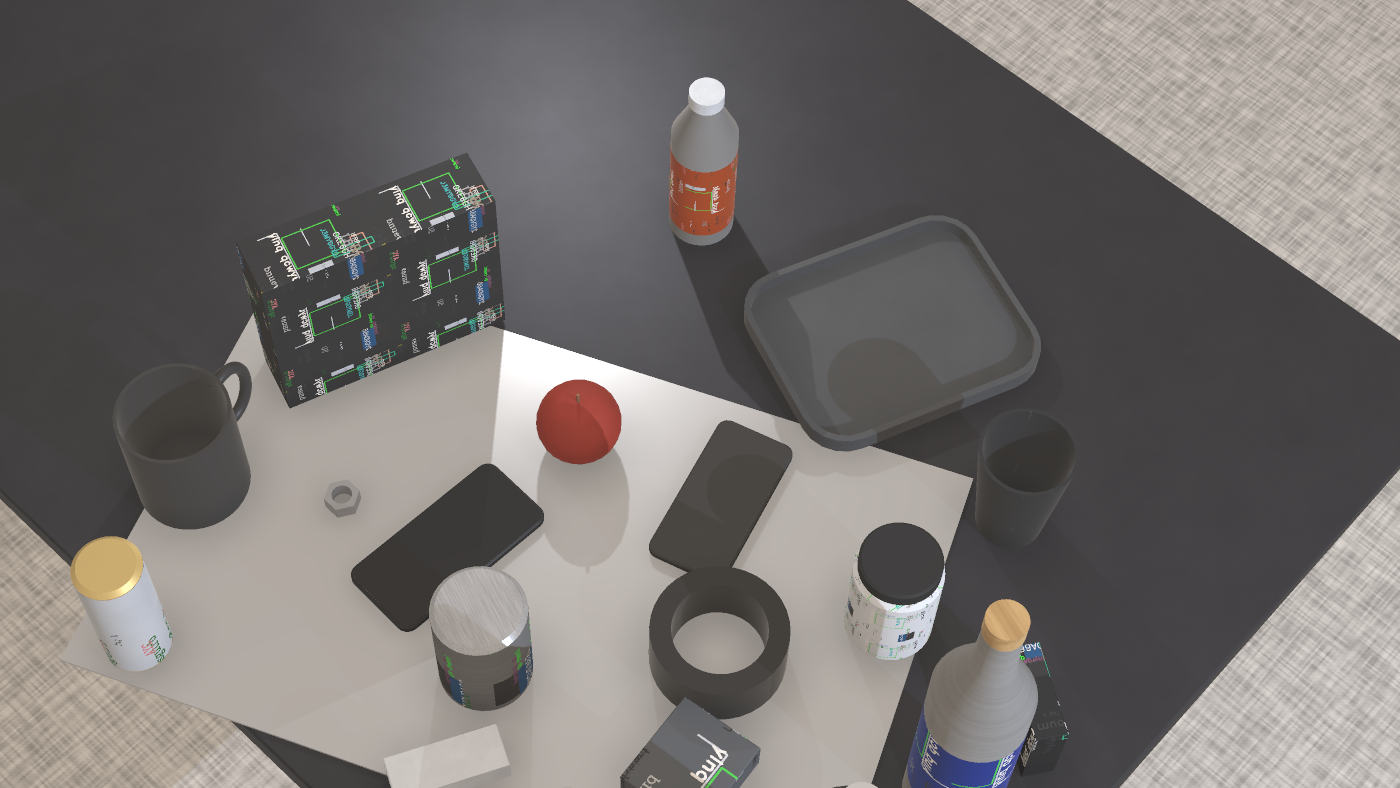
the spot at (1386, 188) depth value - 2.98m
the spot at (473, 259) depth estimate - 1.84m
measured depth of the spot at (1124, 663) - 1.78m
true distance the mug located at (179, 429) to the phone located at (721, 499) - 0.45m
